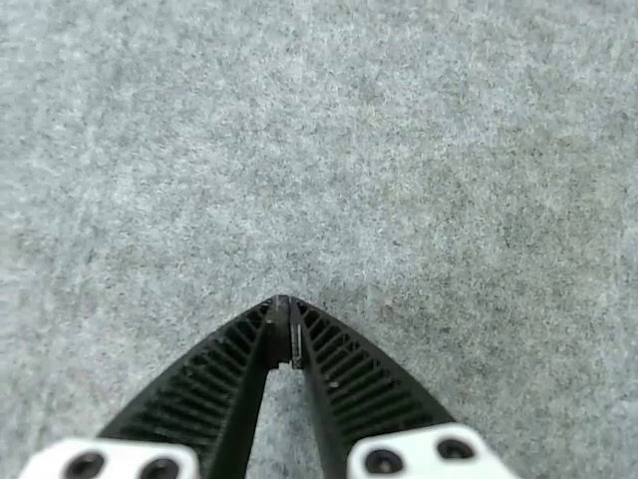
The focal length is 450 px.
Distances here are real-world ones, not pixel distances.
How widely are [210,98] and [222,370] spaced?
10.6 cm

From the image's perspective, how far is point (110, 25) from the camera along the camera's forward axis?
0.171m

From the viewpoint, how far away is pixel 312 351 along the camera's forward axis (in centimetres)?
10.2

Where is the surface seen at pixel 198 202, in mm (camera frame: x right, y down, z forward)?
(-37, -11, 156)

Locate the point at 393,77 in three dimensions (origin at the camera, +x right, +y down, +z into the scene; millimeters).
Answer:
(32, -58, 167)

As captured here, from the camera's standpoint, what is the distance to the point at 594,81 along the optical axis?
0.166m

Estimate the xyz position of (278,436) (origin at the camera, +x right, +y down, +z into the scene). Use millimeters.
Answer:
(-9, 61, 138)

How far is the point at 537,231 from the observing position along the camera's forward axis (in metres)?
0.154

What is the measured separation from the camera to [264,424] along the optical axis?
0.456 feet

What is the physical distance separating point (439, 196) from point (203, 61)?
9.9cm

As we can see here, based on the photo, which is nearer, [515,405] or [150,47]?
[515,405]

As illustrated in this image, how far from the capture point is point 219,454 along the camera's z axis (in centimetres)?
7.5

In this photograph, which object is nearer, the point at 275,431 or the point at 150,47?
the point at 275,431

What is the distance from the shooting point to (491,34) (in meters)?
0.171

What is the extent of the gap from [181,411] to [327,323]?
43mm

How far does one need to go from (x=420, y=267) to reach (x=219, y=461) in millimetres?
96

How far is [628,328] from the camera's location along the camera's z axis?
14.7 centimetres

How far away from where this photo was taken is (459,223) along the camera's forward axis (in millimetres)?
154

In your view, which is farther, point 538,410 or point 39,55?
point 39,55

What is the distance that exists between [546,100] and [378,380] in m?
0.129

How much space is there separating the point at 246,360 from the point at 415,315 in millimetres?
67
